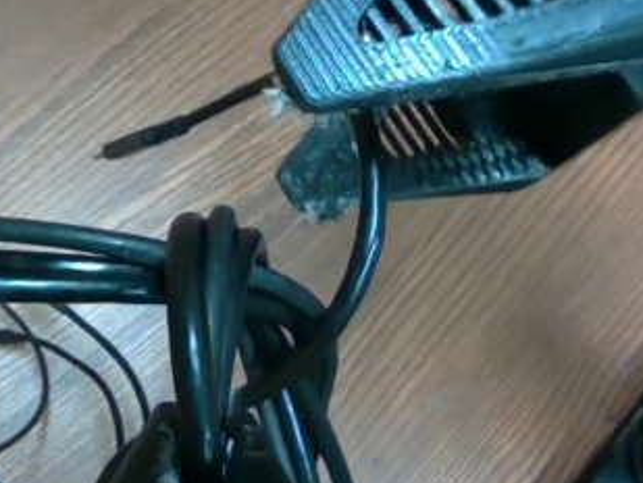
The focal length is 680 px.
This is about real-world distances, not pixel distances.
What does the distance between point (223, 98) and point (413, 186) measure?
0.370m

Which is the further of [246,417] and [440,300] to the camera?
[440,300]

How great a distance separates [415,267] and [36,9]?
0.368 meters

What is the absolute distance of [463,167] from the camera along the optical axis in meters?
0.200

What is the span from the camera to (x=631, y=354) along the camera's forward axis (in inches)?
23.25

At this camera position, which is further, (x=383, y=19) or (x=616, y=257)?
(x=616, y=257)

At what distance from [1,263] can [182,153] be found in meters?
0.430

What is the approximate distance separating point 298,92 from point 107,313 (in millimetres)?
380

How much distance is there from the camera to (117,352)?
455 millimetres

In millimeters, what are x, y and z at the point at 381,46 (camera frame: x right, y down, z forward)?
(10, -33, 117)

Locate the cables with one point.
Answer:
[213, 304]

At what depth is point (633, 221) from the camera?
2.077 feet

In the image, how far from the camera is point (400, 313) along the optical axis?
1.755ft

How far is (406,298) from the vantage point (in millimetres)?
540

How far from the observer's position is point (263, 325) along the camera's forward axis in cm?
12.1

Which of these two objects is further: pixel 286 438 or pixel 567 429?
pixel 567 429

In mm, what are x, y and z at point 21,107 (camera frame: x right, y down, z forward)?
(-227, -102, 483)

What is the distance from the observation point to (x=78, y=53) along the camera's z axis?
1.678 ft
